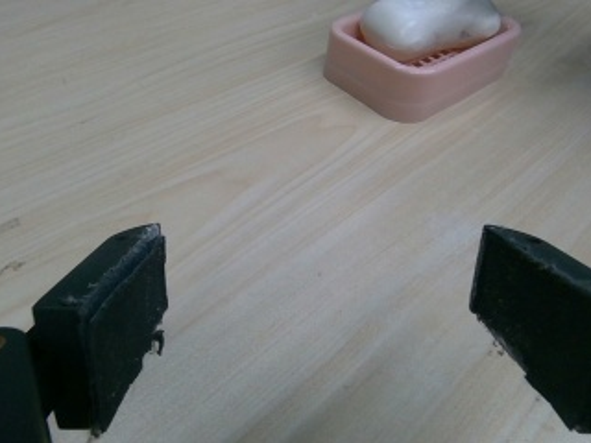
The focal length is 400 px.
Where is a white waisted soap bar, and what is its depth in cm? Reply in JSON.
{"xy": [410, 28], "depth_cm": 24.2}
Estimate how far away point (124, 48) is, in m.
0.298
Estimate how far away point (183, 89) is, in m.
0.267
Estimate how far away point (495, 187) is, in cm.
21.7
